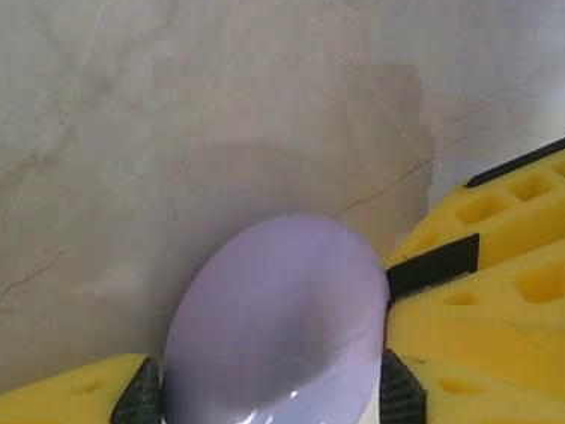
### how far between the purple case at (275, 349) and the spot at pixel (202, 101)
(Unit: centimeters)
~4.1 centimeters.

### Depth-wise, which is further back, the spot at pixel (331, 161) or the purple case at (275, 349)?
The spot at pixel (331, 161).

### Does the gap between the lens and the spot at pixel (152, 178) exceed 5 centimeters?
Yes.

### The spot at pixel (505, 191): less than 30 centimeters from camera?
Yes.

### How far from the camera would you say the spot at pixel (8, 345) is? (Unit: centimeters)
~8.3 centimeters.

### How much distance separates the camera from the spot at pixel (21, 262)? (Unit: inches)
~3.2 inches.

